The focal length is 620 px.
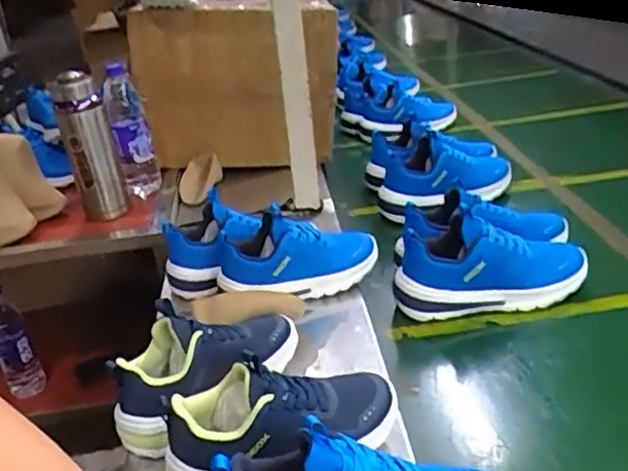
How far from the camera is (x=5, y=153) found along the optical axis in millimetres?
964

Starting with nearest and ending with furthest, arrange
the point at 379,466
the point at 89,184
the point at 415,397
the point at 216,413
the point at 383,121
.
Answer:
the point at 379,466 < the point at 216,413 < the point at 415,397 < the point at 89,184 < the point at 383,121

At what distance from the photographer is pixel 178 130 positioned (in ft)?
3.617

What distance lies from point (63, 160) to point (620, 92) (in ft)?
3.697

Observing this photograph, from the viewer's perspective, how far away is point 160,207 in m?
1.108

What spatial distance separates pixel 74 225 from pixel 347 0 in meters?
1.761

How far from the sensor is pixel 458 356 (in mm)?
783

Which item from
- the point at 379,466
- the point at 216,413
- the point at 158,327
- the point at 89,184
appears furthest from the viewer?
the point at 89,184

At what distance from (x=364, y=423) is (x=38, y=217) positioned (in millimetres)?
675

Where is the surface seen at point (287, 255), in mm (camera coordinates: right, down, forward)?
(-33, 25, 765)

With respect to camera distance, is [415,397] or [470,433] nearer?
[415,397]

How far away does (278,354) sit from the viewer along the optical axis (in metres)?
0.664

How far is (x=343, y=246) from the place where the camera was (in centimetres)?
81.4

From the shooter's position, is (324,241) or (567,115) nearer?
(324,241)

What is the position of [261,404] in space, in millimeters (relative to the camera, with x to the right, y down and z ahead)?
(-42, 136, 497)

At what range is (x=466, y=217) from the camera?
80.1 centimetres

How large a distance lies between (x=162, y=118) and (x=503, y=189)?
64.6 cm

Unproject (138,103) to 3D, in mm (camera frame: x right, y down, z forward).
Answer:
(-300, -226, 1044)

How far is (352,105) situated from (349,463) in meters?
1.033

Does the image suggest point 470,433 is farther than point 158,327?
Yes

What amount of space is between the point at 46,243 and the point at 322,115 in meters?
0.549

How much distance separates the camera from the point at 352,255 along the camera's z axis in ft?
2.640

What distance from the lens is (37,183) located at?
99.1 cm
